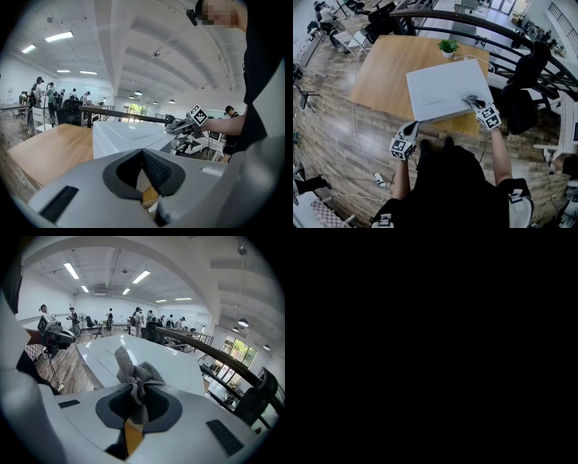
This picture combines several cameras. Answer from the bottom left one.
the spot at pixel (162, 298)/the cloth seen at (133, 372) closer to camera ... the cloth seen at (133, 372)
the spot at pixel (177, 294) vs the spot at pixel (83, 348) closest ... the spot at pixel (83, 348)
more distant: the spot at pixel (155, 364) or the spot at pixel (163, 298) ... the spot at pixel (163, 298)
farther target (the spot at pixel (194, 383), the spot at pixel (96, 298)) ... the spot at pixel (96, 298)
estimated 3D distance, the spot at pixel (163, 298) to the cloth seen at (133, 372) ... 700cm
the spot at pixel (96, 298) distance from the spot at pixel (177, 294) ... 617cm
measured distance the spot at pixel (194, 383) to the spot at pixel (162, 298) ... 700cm
